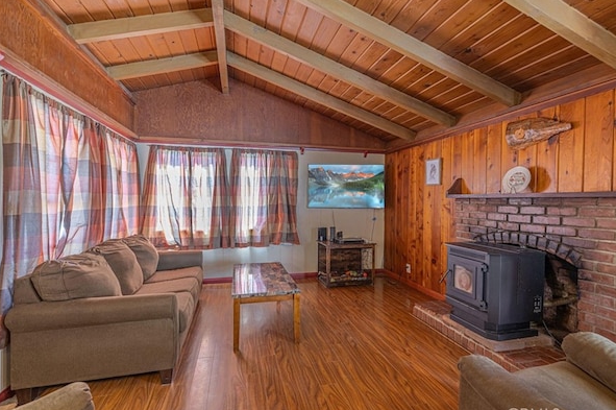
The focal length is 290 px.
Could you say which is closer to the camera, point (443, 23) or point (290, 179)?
point (443, 23)

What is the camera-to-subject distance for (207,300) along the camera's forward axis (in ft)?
12.2

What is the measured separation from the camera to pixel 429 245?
3.97m

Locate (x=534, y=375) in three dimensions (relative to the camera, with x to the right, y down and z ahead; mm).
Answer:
(1100, 824, 1446)

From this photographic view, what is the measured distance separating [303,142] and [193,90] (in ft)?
5.77

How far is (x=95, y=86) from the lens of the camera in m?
2.89

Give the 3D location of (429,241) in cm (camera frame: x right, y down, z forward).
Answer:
(164, 49, 398)

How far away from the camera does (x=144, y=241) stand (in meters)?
3.40

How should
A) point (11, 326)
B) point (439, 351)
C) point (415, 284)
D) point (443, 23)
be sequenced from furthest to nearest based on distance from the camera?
point (415, 284), point (439, 351), point (443, 23), point (11, 326)

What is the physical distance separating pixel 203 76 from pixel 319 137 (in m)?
1.88

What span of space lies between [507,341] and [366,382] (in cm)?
123

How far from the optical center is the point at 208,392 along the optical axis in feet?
6.58

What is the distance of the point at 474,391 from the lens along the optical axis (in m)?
1.21

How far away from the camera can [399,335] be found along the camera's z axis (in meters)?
2.84

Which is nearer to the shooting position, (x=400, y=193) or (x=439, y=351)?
(x=439, y=351)

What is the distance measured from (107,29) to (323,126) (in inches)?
117

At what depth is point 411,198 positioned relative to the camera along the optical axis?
14.4 ft

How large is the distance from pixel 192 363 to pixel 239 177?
2.64 meters

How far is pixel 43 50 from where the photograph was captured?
2.07 metres

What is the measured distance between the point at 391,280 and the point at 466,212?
1.81 metres

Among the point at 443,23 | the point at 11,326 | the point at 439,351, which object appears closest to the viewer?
the point at 11,326

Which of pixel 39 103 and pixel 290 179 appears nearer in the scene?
pixel 39 103

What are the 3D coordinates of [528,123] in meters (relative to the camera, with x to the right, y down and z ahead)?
(1.94, -0.72, 2.58)
